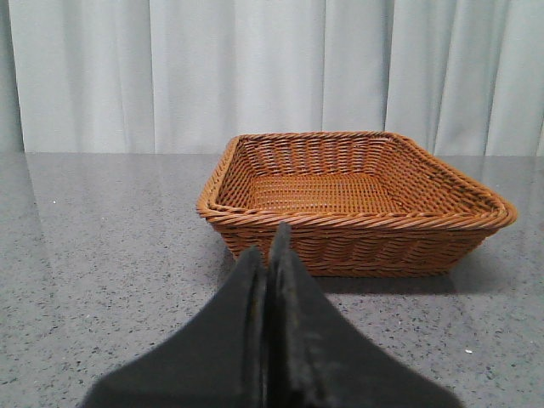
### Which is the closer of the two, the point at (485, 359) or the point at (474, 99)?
The point at (485, 359).

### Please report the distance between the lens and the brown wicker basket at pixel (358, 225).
0.292 m.

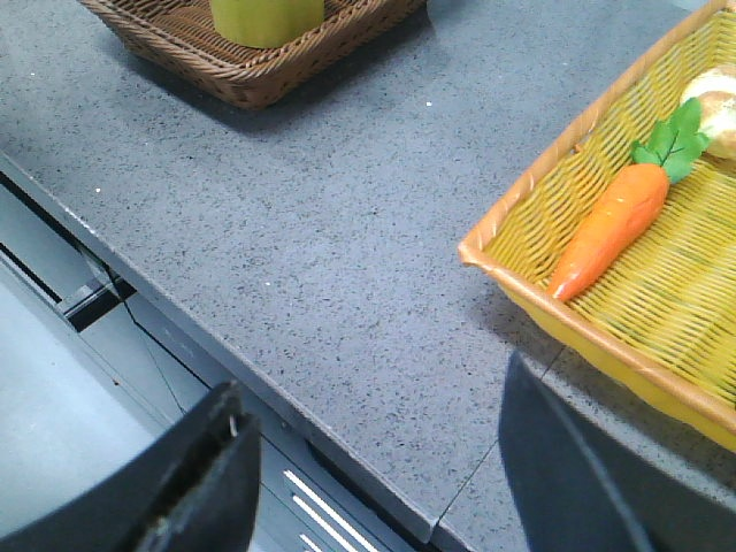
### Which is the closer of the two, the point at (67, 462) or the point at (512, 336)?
The point at (512, 336).

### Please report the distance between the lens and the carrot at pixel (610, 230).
0.373 m.

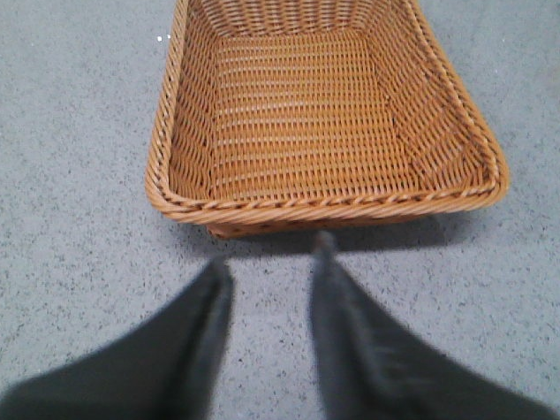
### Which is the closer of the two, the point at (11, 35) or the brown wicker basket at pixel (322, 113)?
The brown wicker basket at pixel (322, 113).

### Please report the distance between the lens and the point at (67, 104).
0.440 m.

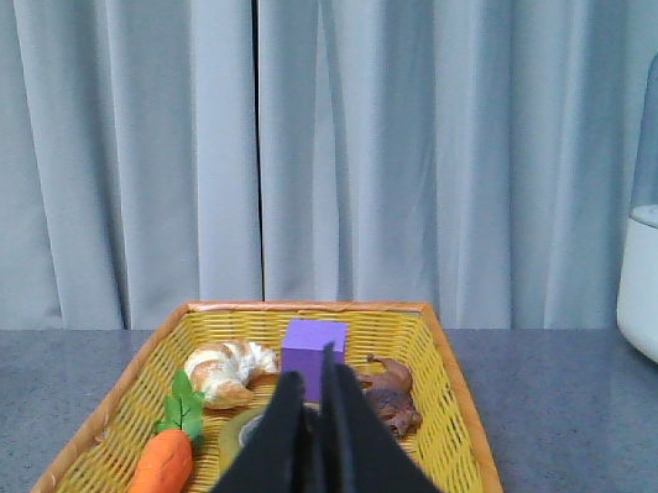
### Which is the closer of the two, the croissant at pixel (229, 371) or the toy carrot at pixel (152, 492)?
The toy carrot.

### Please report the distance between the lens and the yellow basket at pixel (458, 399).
0.482 m.

